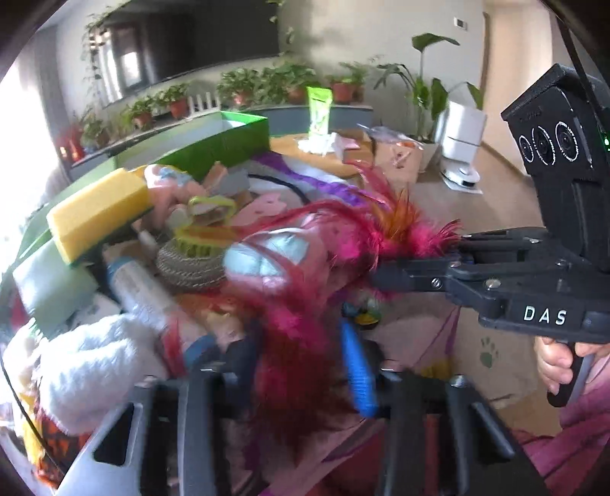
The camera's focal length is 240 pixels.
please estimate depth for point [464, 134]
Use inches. About 45.8 in
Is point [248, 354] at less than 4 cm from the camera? No
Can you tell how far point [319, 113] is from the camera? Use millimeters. About 699 mm
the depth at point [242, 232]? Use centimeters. About 21.9 cm
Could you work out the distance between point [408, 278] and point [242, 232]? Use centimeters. About 15.8 cm
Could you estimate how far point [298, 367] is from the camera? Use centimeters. About 12.8 cm
